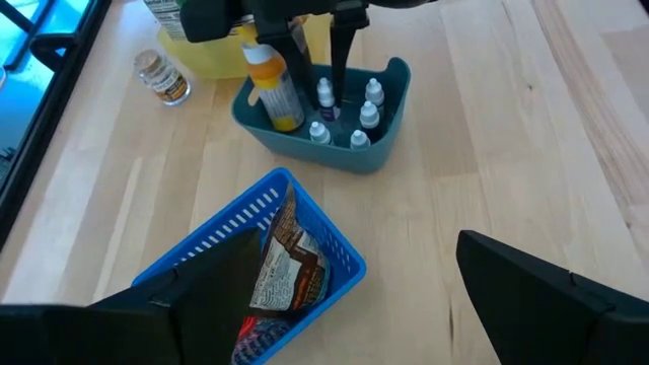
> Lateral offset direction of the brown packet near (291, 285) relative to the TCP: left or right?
Should be left.
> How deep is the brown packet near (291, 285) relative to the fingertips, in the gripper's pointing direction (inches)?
About 3.9 inches along the axis.
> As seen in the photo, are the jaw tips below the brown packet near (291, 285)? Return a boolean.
False.
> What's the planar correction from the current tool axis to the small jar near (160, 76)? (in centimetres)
The in-plane displacement from the gripper axis to the small jar near (160, 76) amounts to 20.8 centimetres to the left and 4.6 centimetres up.
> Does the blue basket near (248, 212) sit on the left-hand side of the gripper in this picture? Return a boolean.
True
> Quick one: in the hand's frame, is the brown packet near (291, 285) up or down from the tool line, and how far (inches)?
Go 3.6 inches down.
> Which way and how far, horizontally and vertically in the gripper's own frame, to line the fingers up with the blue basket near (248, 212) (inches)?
It's 3.0 inches to the left and 2.4 inches down.
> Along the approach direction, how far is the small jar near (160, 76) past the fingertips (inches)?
12.1 inches or so.
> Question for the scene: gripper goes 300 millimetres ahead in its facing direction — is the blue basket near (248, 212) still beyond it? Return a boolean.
False
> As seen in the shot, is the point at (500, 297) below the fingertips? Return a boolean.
True.
